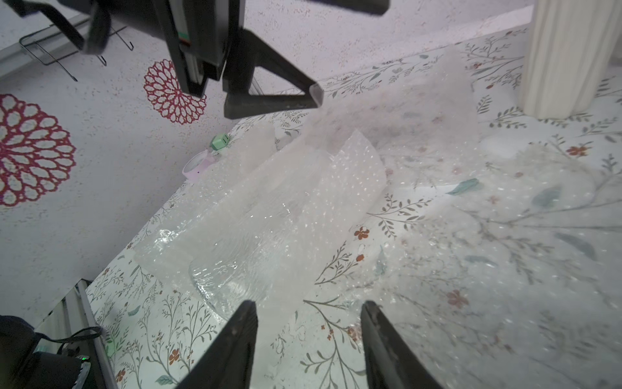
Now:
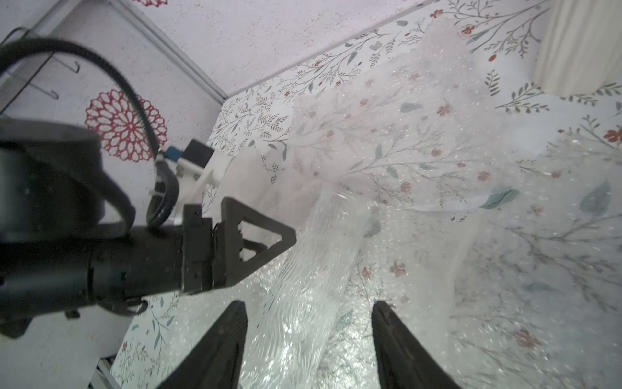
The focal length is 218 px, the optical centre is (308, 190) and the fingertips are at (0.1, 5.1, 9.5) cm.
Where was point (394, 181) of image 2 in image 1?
[380, 167]
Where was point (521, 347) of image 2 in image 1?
[450, 305]
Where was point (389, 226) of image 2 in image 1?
[365, 200]
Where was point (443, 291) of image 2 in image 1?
[395, 254]
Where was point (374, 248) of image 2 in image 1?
[346, 215]
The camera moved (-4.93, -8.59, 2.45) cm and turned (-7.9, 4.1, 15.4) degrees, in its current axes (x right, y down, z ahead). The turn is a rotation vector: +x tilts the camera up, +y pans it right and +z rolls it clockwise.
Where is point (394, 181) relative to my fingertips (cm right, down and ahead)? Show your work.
Same point in image 1: (380, 167)
Lens distortion: small
Corrected for the turn = (380, 167) rotated by (7.9, -4.1, -15.4) degrees = (352, 120)
Parallax in y = 120 - 181 = -61 px
Pixels from centre = 120 - 190 = -70 px
Depth = (focal length * move down - pixels from centre * move ahead) / parallax = (218 * (-8.59) - (-70) * 2.45) / (-61) = (-1872.62 - (-171.5)) / (-61) = -1701.12 / (-61) = 27.9 cm
Right of the camera = (x - centre x) * depth / focal length = (394 - 308) * 27.9 / 218 = 11.0 cm
Down from the camera = (y - centre y) * depth / focal length = (181 - 190) * 27.9 / 218 = -1.2 cm
Offset = (right, down, depth) - fingertips = (11.0, -1.2, 27.9) - (0.1, 5.1, 9.5) = (10.9, -6.3, 18.4) cm
Between the fingers? no
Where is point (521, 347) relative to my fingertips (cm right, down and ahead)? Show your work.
Same point in image 1: (450, 305)
Lens distortion: small
Corrected for the turn = (450, 305) rotated by (7.9, -4.1, -15.4) degrees = (442, 230)
Parallax in y = 230 - 347 = -117 px
Pixels from centre = 230 - 190 = 40 px
Depth = (focal length * move down - pixels from centre * move ahead) / parallax = (218 * (-8.59) - 40 * 2.45) / (-117) = (-1872.62 - 98) / (-117) = -1970.62 / (-117) = 16.8 cm
Right of the camera ≈ 16.5 cm
Down from the camera ≈ 11.3 cm
Offset = (right, down, depth) - fingertips = (16.5, 11.3, 16.8) - (0.1, 5.1, 9.5) = (16.4, 6.2, 7.3) cm
Between the fingers? no
